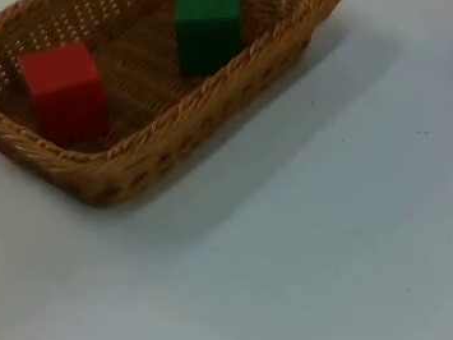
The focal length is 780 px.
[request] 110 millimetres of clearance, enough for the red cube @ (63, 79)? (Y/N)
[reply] Y
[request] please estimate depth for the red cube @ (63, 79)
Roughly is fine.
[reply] Approximately 537 millimetres
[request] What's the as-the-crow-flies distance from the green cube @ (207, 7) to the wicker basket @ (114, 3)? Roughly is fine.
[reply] Approximately 107 millimetres
